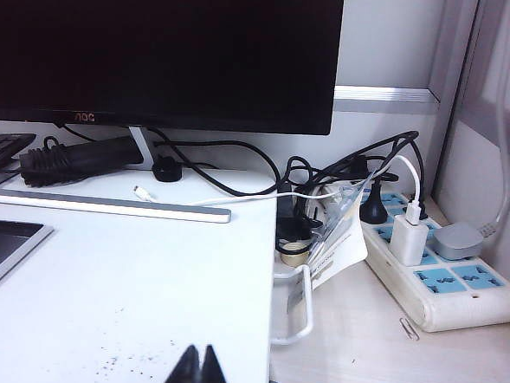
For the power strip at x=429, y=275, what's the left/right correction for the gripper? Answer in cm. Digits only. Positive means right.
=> +18.1
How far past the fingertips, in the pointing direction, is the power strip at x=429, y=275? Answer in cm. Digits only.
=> 21.7
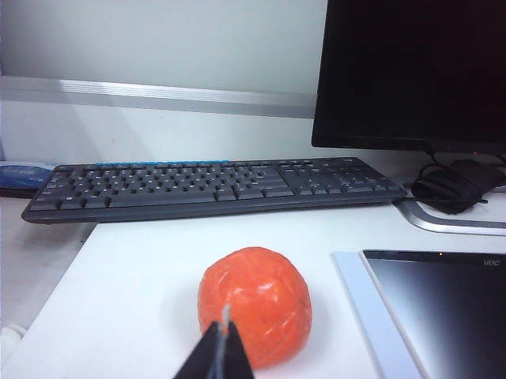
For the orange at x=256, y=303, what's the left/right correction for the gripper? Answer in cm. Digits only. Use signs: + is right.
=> +0.7
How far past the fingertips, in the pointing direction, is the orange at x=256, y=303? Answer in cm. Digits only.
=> 8.9
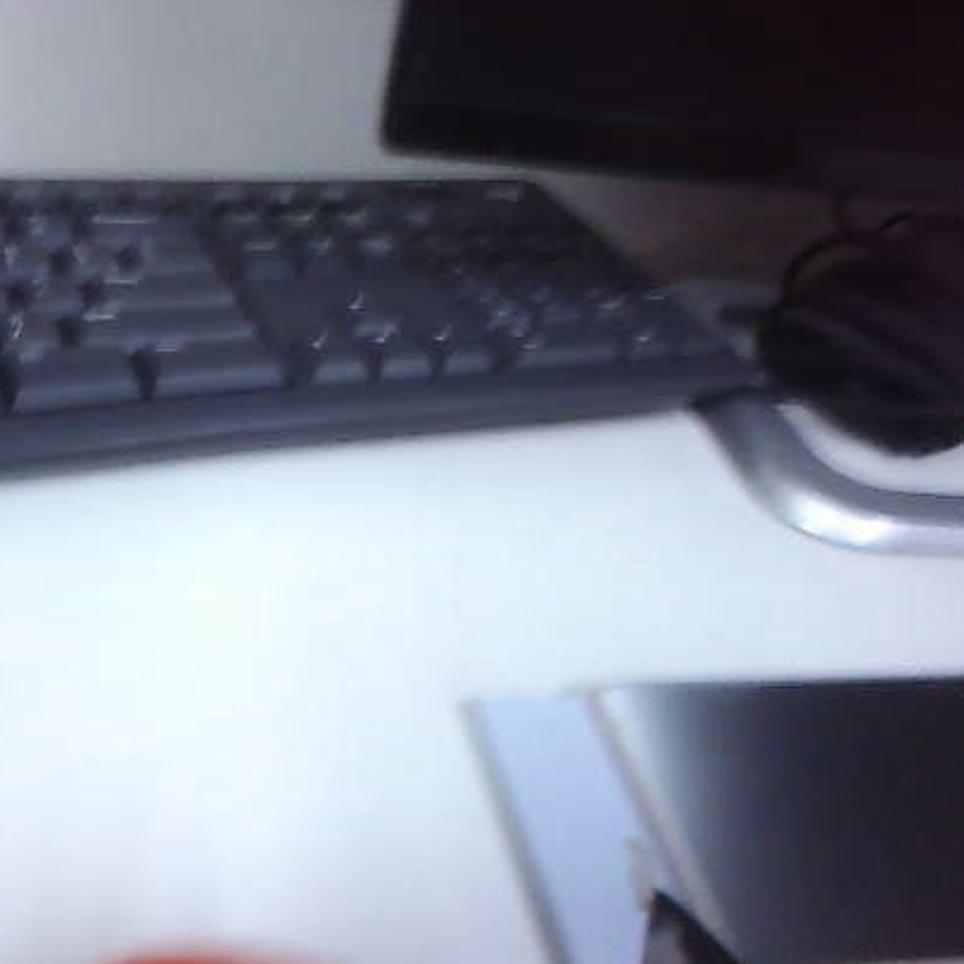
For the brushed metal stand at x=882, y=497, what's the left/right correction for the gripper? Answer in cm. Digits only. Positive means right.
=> +17.0
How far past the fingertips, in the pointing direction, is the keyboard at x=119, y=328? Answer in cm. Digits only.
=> 20.9
